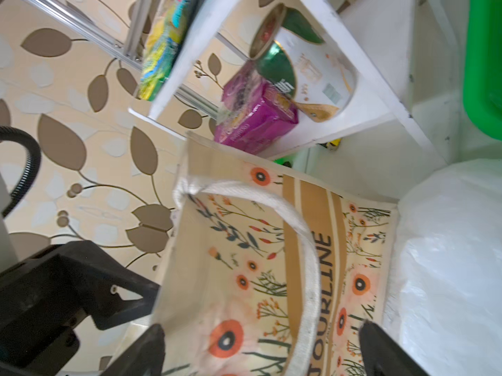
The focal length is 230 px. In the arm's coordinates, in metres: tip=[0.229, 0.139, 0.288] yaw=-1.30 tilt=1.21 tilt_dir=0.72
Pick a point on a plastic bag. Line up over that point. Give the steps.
Plastic bag: at (488, 307)
Where the gripper would land: (445, 344)
Error right in the picture ≈ 0.045 m
Error up in the picture ≈ 0.028 m
Picture right, in the arm's axes = (cos(yaw), sin(yaw)) = (cos(-1.30), sin(-1.30)) = (0.267, -0.964)
Picture up, in the arm's axes = (-sin(yaw), cos(yaw)) = (0.964, 0.267)
Move = error right * picture right + error up * picture up = 0.045 * (0.267, -0.964) + 0.028 * (0.964, 0.267) = (0.039, -0.036) m
New position = tip + move = (0.229, 0.139) + (0.039, -0.036) = (0.268, 0.103) m
Distance to move = sqrt(0.039^2 + (-0.036)^2) = 0.053 m
Lined up already (within 0.02 m)? 0.053 >= 0.02, so no
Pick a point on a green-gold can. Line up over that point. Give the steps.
Green-gold can: at (293, 55)
Where the gripper would land: (445, 344)
Error right in the picture ≈ 0.007 m (measured in the arm's xy plane; from this camera angle, the point appears left of the landing spot)
Error up in the picture ≈ 0.221 m
Picture right, in the arm's axes = (cos(yaw), sin(yaw)) = (cos(-1.30), sin(-1.30)) = (0.267, -0.964)
Picture up, in the arm's axes = (-sin(yaw), cos(yaw)) = (0.964, 0.267)
Move = error right * picture right + error up * picture up = 0.007 * (0.267, -0.964) + 0.221 * (0.964, 0.267) = (0.215, 0.052) m
New position = tip + move = (0.229, 0.139) + (0.215, 0.052) = (0.444, 0.191) m
Distance to move = sqrt(0.215^2 + 0.052^2) = 0.221 m
Lined up already (within 0.02 m)? 0.221 >= 0.02, so no
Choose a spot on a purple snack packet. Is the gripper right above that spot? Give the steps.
Purple snack packet: at (258, 117)
Where the gripper would land: (445, 344)
Error right in the picture ≈ -0.085 m
Error up in the picture ≈ 0.253 m
Picture right, in the arm's axes = (cos(yaw), sin(yaw)) = (cos(-1.30), sin(-1.30)) = (0.267, -0.964)
Picture up, in the arm's axes = (-sin(yaw), cos(yaw)) = (0.964, 0.267)
Move = error right * picture right + error up * picture up = -0.085 * (0.267, -0.964) + 0.253 * (0.964, 0.267) = (0.221, 0.149) m
New position = tip + move = (0.229, 0.139) + (0.221, 0.149) = (0.450, 0.288) m
Distance to move = sqrt(0.221^2 + 0.149^2) = 0.267 m
Lined up (within 0.02 m)? 0.267 >= 0.02, so no
